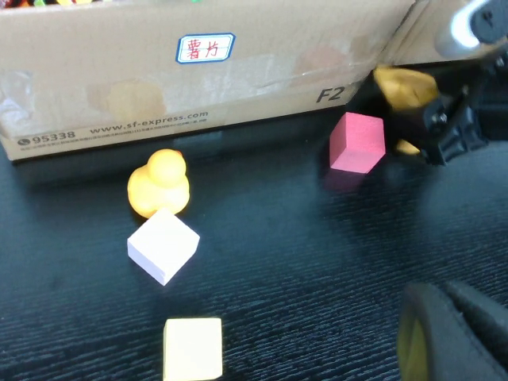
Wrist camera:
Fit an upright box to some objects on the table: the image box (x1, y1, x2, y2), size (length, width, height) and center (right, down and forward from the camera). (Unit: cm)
1. white cube: [128, 209, 199, 285]; [4.0, 3.9, 3.7]; [-6.7, 4.5, 35.4] cm
2. pink cube: [329, 113, 386, 174]; [4.2, 4.1, 3.4]; [9.2, -4.2, 44.2] cm

